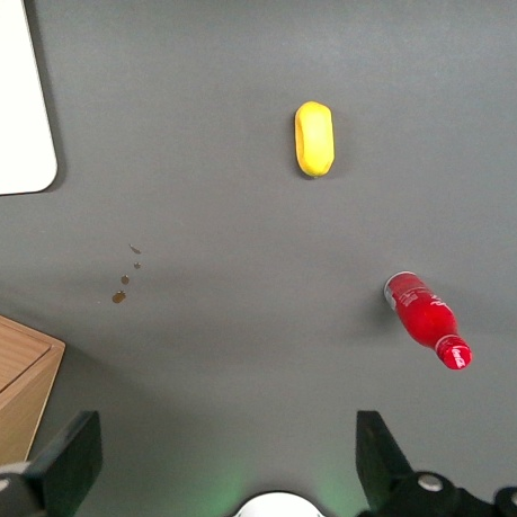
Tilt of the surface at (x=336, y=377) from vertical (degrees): 90 deg
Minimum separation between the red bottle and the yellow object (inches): 6.4 inches
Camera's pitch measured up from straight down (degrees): 15 deg
